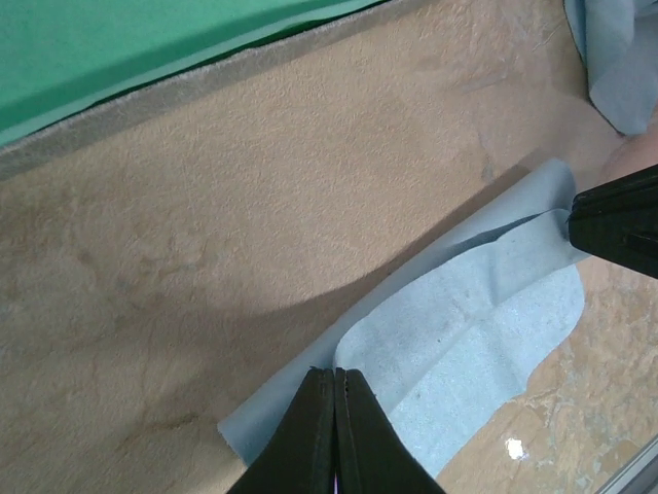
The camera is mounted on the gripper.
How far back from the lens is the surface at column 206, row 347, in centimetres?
The depth is 10.3cm.
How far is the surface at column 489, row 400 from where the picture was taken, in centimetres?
Around 14.3cm.
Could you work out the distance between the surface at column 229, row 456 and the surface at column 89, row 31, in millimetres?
Approximately 110mm.
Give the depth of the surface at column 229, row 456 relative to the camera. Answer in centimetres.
Estimated at 10.6cm.
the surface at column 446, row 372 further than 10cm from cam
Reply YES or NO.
YES.
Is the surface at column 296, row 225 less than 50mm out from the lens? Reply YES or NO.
NO.
